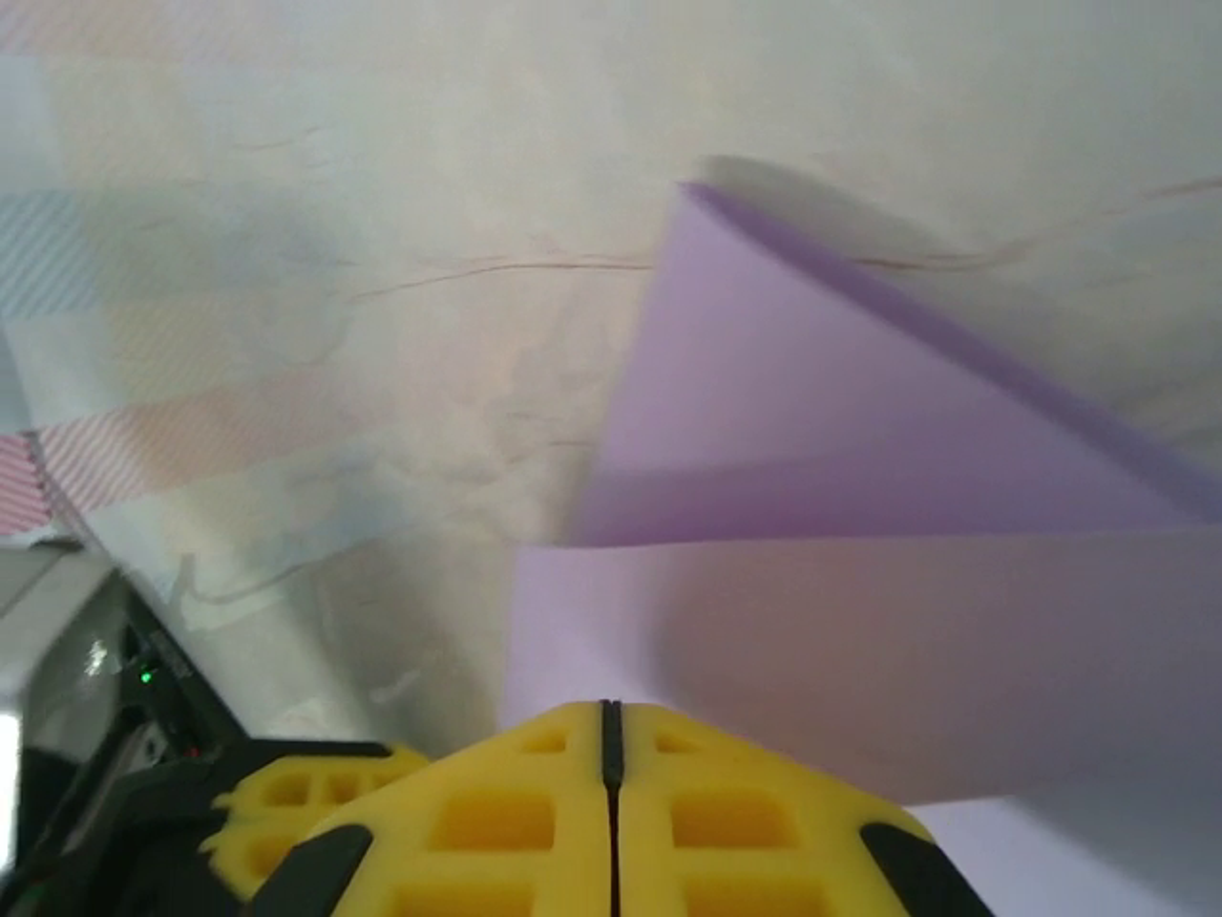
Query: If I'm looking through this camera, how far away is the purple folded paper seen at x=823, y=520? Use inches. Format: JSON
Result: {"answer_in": 3.6}
